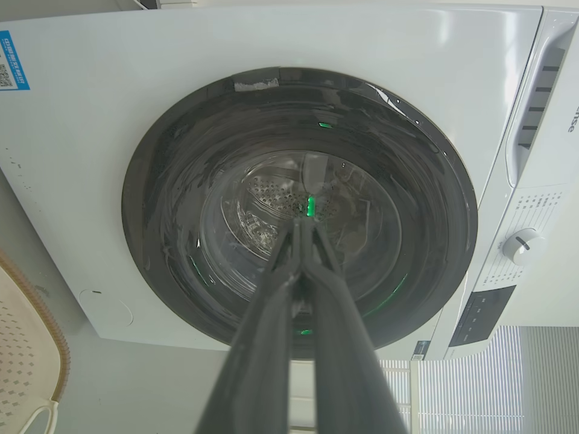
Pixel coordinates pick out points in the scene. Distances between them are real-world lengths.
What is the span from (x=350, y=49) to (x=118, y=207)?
0.394 m

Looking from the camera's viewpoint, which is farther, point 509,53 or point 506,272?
point 506,272

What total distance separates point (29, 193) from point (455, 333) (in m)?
0.802

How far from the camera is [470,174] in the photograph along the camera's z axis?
1.222 feet

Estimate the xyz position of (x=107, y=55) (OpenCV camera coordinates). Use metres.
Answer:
(-0.216, -0.192, 0.353)

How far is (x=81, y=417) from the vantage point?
64.6cm

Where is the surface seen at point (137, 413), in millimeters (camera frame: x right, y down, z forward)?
(-411, 535, 826)

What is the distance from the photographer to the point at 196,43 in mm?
329

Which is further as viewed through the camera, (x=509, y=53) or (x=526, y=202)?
(x=526, y=202)

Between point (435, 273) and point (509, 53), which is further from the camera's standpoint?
point (435, 273)

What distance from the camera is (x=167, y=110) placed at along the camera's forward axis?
0.367 metres

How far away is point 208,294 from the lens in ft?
1.638

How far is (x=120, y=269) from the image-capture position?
20.93 inches

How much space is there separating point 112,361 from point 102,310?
208 mm

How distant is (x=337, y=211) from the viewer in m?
0.457

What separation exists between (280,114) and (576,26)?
1.131 feet

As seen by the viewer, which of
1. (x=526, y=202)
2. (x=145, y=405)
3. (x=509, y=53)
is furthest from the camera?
(x=145, y=405)

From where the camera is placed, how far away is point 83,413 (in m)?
0.655

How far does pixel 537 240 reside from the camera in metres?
0.443

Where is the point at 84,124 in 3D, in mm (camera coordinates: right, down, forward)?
(-273, -124, 403)

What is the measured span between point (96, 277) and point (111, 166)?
24.3 cm

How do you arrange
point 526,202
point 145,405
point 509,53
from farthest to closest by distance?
point 145,405 > point 526,202 > point 509,53

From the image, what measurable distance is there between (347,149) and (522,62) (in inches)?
8.65
